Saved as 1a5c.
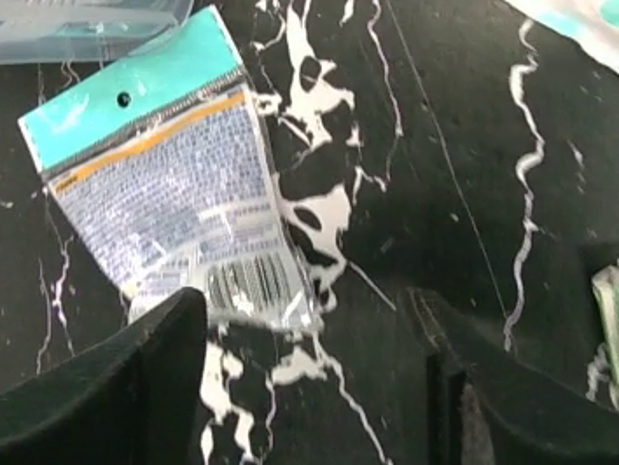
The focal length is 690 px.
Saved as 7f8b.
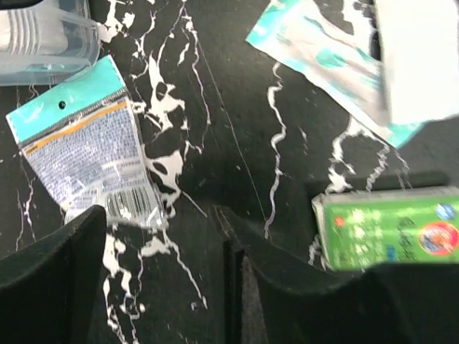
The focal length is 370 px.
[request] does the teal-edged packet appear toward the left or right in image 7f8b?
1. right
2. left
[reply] 2
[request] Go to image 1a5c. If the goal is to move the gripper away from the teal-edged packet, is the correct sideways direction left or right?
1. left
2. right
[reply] 2
